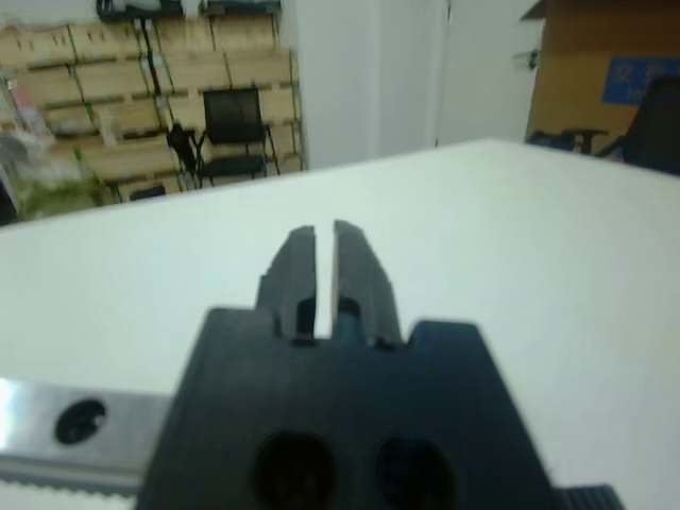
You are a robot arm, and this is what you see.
### What's the distance to the spot at pixel (634, 479) from the camera position?
A. 146 millimeters B. 96 millimeters C. 63 millimeters
A.

### what's the real distance the spot at pixel (265, 30) to the spot at pixel (398, 278)
A. 2959 millimeters B. 2010 millimeters
A.

### Give me the depth of the spot at pixel (222, 275).
A. 343 millimeters B. 135 millimeters C. 548 millimeters D. 215 millimeters
A.

### Estimate how far from the lens the spot at pixel (398, 278) is.
A. 482 millimeters B. 315 millimeters C. 736 millimeters D. 206 millimeters
B.

### The spot at pixel (622, 485) and the spot at pixel (112, 377): which one is nearer to the camera?
A. the spot at pixel (112, 377) B. the spot at pixel (622, 485)
B.

### Let me know the depth of the spot at pixel (265, 30).
A. 4266 millimeters B. 2540 millimeters
B.

### Please report the distance between the lens and the spot at pixel (659, 200).
A. 125 millimeters B. 234 millimeters C. 440 millimeters
C.

